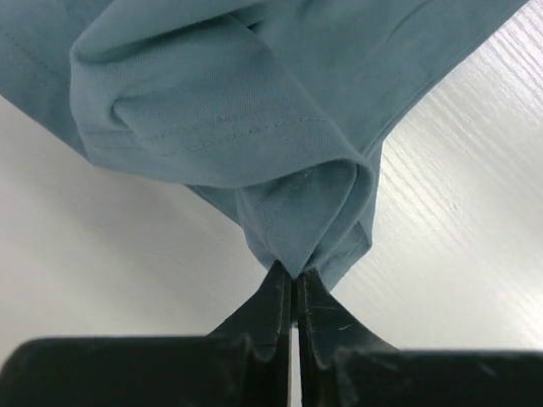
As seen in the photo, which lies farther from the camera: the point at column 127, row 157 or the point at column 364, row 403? the point at column 127, row 157
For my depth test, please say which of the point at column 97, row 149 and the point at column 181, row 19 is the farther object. the point at column 97, row 149
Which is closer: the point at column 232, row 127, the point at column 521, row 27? the point at column 232, row 127
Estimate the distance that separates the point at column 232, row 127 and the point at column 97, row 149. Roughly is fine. 3 inches
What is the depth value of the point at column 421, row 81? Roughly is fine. 7 inches
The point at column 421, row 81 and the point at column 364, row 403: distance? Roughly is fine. 7 inches
